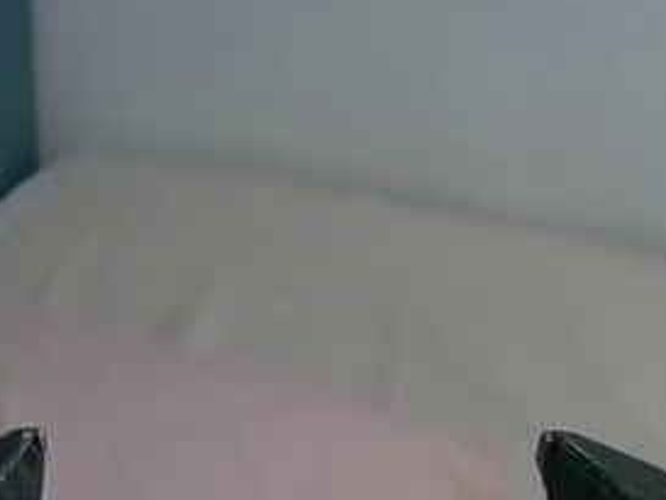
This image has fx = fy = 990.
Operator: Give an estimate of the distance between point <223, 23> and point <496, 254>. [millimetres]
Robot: 298 mm
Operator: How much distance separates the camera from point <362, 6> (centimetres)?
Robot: 82.5 cm
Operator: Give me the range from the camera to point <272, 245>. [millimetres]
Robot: 806 mm
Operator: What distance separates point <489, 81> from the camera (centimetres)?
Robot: 83.9 cm
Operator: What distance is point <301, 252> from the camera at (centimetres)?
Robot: 80.4 cm
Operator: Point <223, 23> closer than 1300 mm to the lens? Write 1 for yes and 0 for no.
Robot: 1
